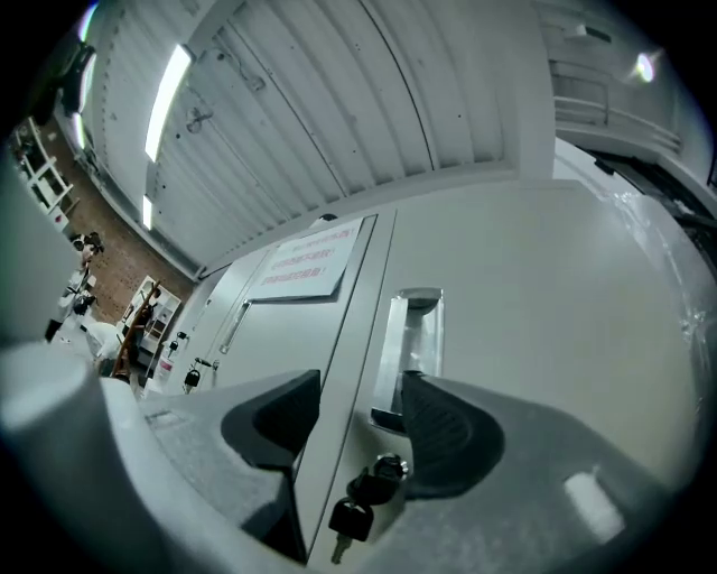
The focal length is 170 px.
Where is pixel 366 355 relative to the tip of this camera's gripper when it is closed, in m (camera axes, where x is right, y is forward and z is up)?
(0.012, 0.023, -0.002)

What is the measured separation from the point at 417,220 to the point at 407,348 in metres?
0.162

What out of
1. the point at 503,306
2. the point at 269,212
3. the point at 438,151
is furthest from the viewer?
the point at 269,212

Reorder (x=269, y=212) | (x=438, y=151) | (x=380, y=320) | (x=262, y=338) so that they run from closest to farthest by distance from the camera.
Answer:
(x=380, y=320) → (x=262, y=338) → (x=438, y=151) → (x=269, y=212)

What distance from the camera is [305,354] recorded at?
157 mm

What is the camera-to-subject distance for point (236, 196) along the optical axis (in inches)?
59.23

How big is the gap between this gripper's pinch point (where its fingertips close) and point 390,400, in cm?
4.1

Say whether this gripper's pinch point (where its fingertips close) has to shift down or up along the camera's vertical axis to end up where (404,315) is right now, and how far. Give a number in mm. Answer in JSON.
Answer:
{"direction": "up", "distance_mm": 29}

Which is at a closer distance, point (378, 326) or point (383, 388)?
point (383, 388)

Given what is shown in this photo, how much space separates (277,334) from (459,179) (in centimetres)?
123.4

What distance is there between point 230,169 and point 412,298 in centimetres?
208.8

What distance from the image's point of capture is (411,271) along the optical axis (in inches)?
6.29

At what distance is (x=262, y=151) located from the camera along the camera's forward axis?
1.074 metres

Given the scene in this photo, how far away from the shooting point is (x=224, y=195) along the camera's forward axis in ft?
4.939

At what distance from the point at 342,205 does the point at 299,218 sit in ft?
1.800

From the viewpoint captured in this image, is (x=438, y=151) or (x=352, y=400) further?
(x=438, y=151)

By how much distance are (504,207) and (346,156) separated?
128.7 centimetres

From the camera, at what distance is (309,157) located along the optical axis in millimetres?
1098

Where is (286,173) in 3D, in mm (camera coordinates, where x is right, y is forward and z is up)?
(-648, 1232, 991)

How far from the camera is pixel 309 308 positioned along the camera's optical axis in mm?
194

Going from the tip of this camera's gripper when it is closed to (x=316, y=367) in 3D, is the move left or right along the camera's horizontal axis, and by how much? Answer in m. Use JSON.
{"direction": "left", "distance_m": 0.034}

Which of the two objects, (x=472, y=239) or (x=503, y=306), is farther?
(x=472, y=239)

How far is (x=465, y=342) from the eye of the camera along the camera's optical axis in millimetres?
102

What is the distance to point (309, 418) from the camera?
77 mm

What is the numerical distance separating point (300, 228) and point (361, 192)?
0.656 meters

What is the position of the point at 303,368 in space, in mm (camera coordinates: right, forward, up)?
(-56, 148, -77)

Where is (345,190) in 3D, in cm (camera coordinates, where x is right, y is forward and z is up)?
(-12.9, 129.3, 81.4)
